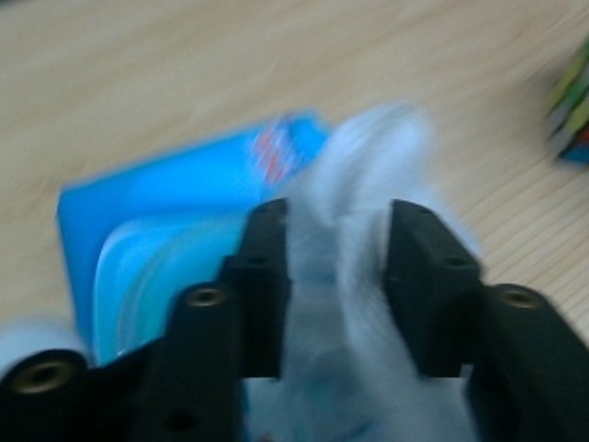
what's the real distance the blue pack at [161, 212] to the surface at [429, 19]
approximately 10.2 inches
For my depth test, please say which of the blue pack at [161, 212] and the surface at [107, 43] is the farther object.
the surface at [107, 43]
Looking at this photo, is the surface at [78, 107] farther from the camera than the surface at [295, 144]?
yes
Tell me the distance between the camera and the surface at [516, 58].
approximately 10.8 inches
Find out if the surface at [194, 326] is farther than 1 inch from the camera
yes
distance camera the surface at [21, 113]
approximately 10.7 inches
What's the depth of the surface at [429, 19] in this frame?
approximately 11.7 inches
